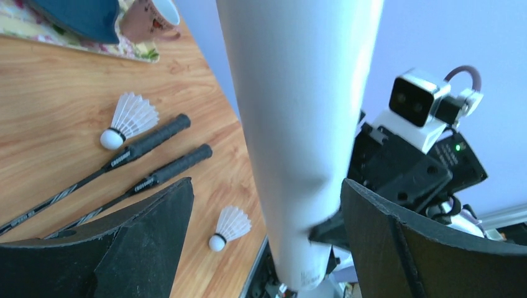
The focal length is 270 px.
Q: Does the floral tray at (24, 25) have to move farther from or closer to the camera to get to the shuttlecock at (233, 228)?
A: farther
Q: In terms of distance from the camera, is the shuttlecock closer or farther than the white tube?
A: farther
Q: The direction from the shuttlecock to the floral tray at (24, 25) in the image: down or up?
A: up
Q: In the displayed image, does the shuttlecock lie down or up relative to the white tube?
A: down
Q: Which sideways direction should the gripper take to stay clear of the floral tray at (24, 25)?
A: right
Q: Keeping the gripper fixed, does the white tube need to slide rightward to come in line with it? Reply YES or NO.
A: NO.
